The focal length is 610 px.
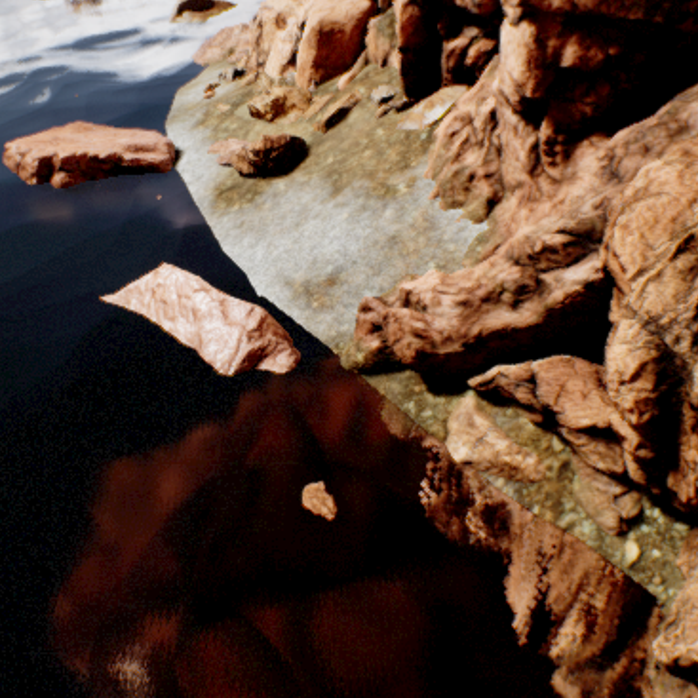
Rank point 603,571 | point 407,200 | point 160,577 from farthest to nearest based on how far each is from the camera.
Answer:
point 407,200 > point 603,571 > point 160,577

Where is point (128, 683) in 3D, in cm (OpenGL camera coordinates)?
(-219, -324, -616)

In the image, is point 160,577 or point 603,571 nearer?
point 160,577

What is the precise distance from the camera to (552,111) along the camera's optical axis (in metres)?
7.65

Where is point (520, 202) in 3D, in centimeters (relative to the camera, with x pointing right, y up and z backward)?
(238, 212, -891)

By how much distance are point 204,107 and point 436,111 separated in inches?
374

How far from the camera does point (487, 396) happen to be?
8.61 metres

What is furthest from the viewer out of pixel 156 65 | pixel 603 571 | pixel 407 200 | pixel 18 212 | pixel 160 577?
pixel 156 65

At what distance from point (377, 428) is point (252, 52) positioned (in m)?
15.0

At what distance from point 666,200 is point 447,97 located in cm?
657

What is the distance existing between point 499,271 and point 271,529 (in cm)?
440

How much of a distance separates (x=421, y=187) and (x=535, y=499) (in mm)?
5577

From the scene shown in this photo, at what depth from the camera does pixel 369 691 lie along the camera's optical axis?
633 cm

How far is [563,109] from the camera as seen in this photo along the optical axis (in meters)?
7.60

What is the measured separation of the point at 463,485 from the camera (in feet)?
26.8

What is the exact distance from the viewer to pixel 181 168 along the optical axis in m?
15.5

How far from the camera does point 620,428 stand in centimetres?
685

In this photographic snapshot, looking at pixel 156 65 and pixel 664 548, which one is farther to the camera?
pixel 156 65

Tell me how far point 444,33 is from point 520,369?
280 inches

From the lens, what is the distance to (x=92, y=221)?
43.5 feet

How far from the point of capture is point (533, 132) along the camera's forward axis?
8080mm

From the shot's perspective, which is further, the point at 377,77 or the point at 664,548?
the point at 377,77

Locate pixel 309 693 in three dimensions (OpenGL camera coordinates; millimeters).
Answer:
(-433, -3215, -6262)
